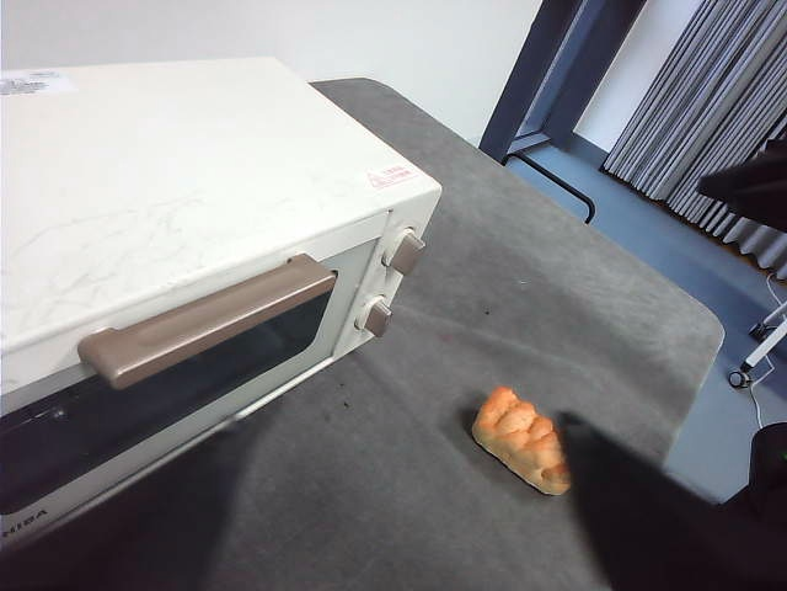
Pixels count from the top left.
With the camera's rightward direction counted as positive, is the sideways correction the gripper needs to line up with the handle positive or negative?
Negative

In a 1x2 grid whose cells are indexed by decreasing x, which cell contains the handle, column 1 or column 0?
Column 1

